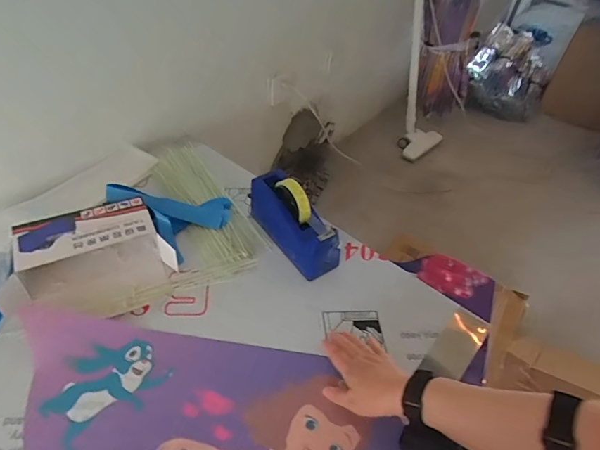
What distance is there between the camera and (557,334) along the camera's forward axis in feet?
3.66

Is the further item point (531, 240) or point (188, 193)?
point (531, 240)

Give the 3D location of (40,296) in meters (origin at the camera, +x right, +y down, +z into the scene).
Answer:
(-0.425, 0.117, 0.676)

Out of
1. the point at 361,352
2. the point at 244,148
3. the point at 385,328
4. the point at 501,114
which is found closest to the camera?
the point at 361,352

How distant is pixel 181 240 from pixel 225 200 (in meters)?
0.12

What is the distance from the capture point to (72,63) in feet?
2.97

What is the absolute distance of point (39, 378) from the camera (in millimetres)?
577

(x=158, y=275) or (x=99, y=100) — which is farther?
(x=99, y=100)

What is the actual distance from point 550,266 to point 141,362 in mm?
1468

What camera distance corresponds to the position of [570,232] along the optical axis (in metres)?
1.55

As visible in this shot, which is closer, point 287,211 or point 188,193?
point 287,211

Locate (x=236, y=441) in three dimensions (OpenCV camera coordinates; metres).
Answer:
(-0.083, 0.282, 0.541)

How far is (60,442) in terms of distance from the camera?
0.53 metres

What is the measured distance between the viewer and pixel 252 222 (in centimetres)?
81.9

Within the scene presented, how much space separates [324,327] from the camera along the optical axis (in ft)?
2.19

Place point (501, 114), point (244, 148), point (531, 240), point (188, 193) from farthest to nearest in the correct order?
point (501, 114) → point (531, 240) → point (244, 148) → point (188, 193)

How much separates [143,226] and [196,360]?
0.24 meters

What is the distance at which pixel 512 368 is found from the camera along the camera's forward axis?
109.6cm

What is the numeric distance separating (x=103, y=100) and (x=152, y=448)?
31.52 inches

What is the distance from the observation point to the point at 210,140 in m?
1.20

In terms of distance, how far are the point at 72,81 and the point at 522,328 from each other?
1267 millimetres

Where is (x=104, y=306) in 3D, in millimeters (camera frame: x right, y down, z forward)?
(-327, 136, 691)

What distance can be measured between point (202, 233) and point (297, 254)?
193 millimetres
